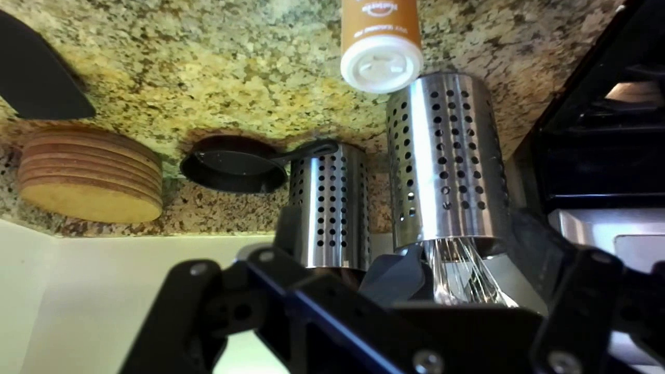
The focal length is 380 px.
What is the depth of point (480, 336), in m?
0.09
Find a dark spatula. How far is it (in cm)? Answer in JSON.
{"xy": [40, 91], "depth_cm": 41.0}
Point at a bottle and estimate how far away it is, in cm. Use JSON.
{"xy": [382, 51], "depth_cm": 22.1}
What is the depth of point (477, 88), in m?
0.40
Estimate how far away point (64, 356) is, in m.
0.60
